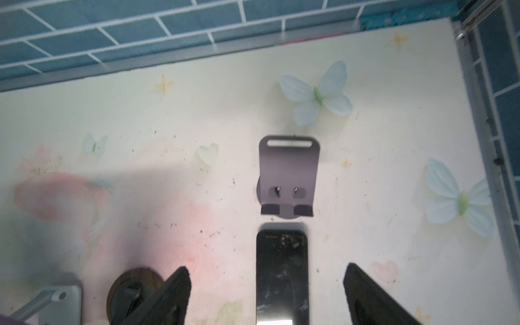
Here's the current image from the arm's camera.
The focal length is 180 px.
[request] Along the approach axis only, how far from the fingertips to the dark phone at (282, 264) (centimetres)? Leave out the unit.
[reply] 11.0
[request] Left or right of the claw is the dark phone at (282, 264)?
[reply] right
